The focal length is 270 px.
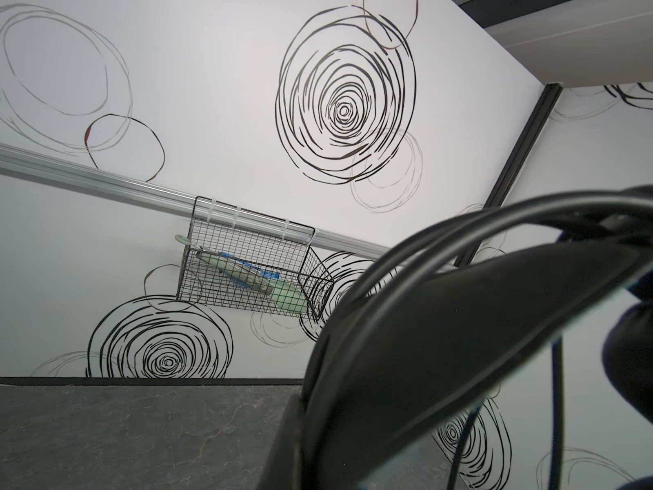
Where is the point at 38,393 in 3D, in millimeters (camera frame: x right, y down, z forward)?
(-563, 272, 497)

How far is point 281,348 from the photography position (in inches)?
30.32

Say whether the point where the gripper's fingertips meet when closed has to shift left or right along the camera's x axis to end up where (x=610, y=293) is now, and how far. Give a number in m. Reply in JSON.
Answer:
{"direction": "right", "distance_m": 0.060}

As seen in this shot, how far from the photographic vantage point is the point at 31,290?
1.638 ft

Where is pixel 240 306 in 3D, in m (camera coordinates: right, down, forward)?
(-0.215, 0.145, 0.667)

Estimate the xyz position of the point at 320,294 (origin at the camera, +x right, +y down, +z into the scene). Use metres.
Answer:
(-0.020, 0.129, 0.757)

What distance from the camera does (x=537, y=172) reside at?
2.544ft

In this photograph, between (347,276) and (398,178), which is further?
(347,276)

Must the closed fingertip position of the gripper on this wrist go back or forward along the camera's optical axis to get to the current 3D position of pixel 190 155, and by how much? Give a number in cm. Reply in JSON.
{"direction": "forward", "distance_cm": 42.1}

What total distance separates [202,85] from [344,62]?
0.28 metres

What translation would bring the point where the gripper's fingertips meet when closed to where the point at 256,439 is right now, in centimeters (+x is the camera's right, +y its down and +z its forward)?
(-15.0, 34.8, 49.4)

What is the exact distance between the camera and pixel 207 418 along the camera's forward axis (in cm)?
58.9

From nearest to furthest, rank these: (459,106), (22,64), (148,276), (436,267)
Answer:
(436,267)
(22,64)
(148,276)
(459,106)

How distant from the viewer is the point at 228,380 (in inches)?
28.13

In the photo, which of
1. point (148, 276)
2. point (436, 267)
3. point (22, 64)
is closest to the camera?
point (436, 267)

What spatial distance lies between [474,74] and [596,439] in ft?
2.53

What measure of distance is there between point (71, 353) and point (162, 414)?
0.24 metres

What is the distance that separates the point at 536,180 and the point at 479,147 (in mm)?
177

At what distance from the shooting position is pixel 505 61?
690 millimetres

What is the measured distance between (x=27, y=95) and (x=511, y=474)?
3.957 feet

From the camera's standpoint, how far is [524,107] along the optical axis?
30.16 inches

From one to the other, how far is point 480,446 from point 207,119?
0.99 m

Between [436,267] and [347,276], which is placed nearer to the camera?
[436,267]

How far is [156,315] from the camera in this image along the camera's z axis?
61.0 cm

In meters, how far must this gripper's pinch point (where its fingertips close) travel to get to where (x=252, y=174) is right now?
0.53

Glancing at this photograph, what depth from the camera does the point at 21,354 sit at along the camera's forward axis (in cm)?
52.2

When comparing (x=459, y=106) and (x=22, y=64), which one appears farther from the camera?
(x=459, y=106)
